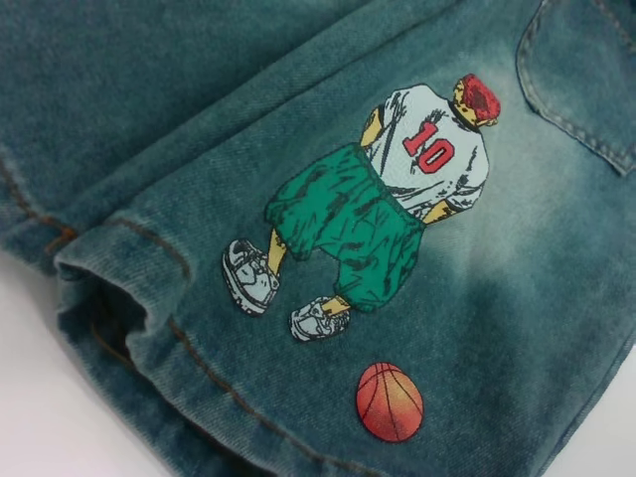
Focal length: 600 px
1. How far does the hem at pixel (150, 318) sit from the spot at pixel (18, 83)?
Close to 8.9 cm.
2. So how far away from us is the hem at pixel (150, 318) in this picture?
The hem at pixel (150, 318) sits about 15.1 cm away.
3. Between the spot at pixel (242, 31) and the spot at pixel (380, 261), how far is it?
~10.3 cm
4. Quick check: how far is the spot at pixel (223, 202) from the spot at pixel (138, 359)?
Around 4.9 cm.
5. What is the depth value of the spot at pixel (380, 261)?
22.5 cm.
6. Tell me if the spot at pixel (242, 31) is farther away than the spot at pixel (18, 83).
yes
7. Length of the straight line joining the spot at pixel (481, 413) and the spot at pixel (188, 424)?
It comes to 10.6 cm.
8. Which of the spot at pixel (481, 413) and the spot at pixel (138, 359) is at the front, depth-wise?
It looks like the spot at pixel (138, 359) is nearer.
